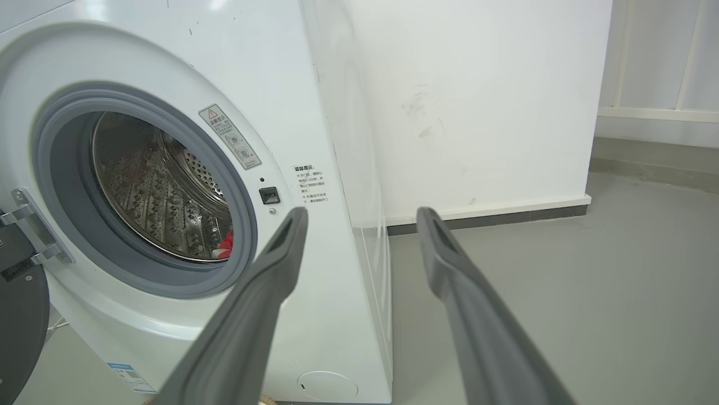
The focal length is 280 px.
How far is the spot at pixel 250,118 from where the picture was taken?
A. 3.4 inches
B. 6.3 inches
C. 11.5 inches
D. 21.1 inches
C. 11.5 inches
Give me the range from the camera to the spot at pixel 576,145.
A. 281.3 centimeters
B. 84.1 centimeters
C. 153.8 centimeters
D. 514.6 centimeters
B. 84.1 centimeters
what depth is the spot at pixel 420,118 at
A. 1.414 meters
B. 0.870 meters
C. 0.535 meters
B. 0.870 meters
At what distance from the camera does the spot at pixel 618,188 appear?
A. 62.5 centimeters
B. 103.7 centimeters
B. 103.7 centimeters
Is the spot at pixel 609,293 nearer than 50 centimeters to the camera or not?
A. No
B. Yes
A. No
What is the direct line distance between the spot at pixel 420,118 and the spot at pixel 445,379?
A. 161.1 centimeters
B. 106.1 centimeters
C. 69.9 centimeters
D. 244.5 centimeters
C. 69.9 centimeters
